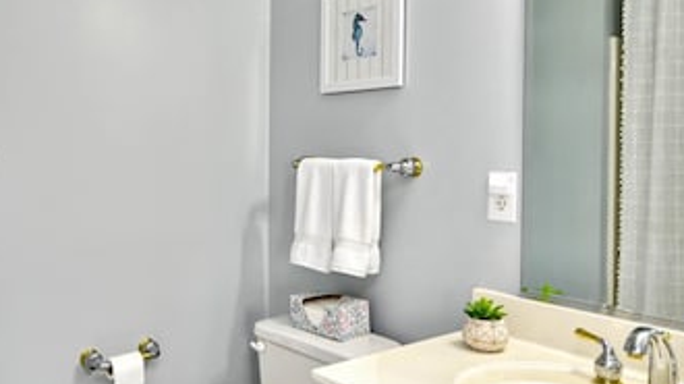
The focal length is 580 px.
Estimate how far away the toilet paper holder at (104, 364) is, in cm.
175.4
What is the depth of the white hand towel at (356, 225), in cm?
166.6
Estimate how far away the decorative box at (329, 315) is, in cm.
169.9
